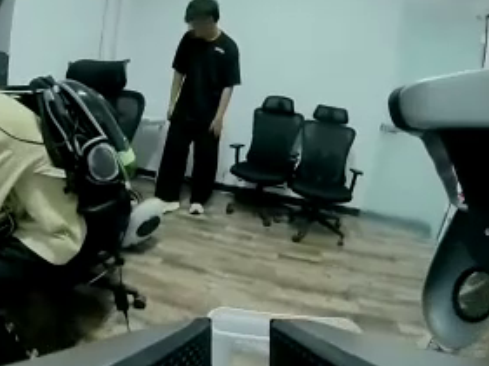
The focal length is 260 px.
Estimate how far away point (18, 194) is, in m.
0.597
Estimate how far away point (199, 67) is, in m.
1.865
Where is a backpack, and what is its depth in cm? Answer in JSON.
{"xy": [93, 149], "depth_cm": 74.4}
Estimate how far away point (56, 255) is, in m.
0.690
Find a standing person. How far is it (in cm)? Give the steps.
Position in the image: (206, 101)
Edge pixels: (169, 104), (226, 113)
Apparent size = sqrt((226 - 169)^2 + (113 - 104)^2) = 58 px
Actual size: about 46.5 cm
Distance = focal length * actual size / apparent size = 260 * 46.5 / 58 = 208.4 cm
